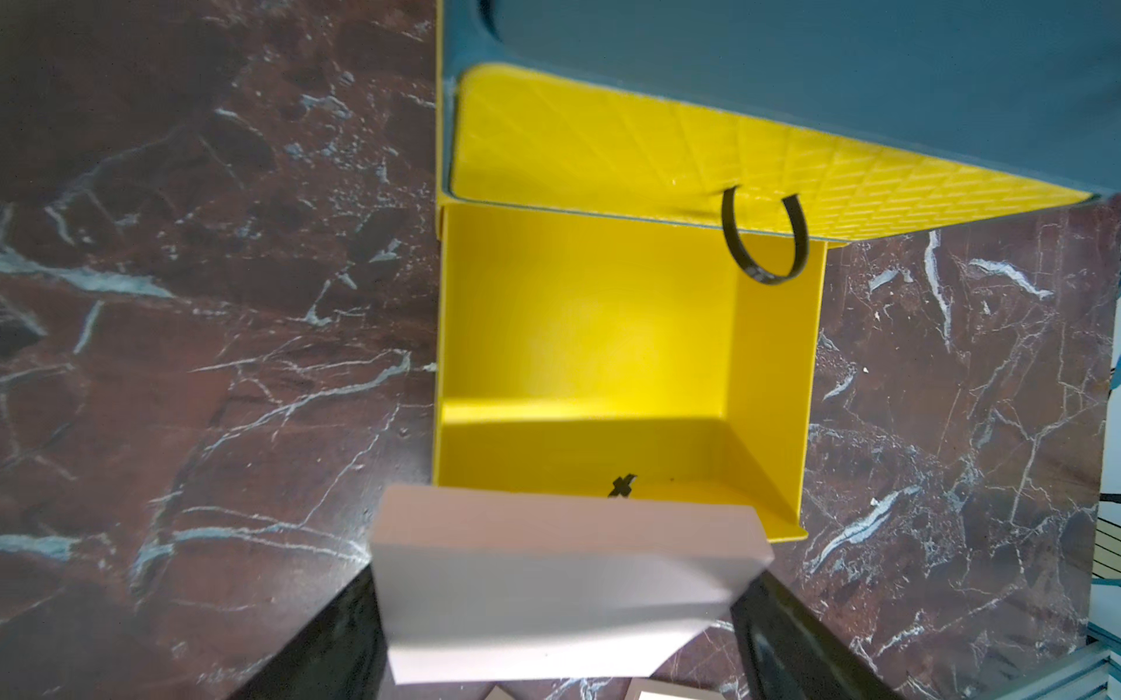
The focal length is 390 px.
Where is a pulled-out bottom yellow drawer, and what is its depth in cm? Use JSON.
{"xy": [625, 360], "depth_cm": 23.2}
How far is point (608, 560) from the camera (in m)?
0.07
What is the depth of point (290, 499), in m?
0.18
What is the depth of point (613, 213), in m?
0.14
